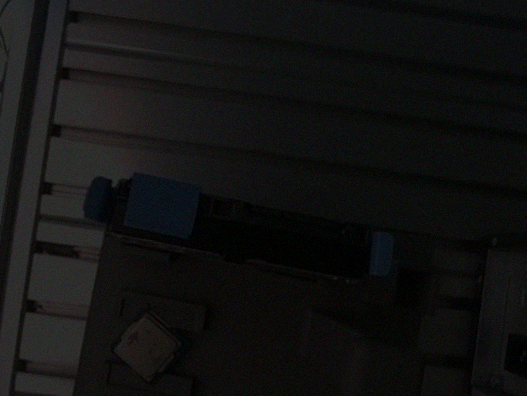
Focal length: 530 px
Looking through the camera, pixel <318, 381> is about 34.9 centimeters away.
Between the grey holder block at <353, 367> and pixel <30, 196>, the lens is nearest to the grey holder block at <353, 367>.
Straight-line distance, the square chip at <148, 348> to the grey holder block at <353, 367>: 15.6 centimeters.
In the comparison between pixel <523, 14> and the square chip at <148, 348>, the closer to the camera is the square chip at <148, 348>.
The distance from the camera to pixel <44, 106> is 35.2 centimeters.
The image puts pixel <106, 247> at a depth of 34.2 centimeters.
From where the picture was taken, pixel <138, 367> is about 32.4 centimeters away.
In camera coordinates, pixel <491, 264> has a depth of 36.7 centimeters.
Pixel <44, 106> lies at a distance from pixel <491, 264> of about 32.0 centimeters.
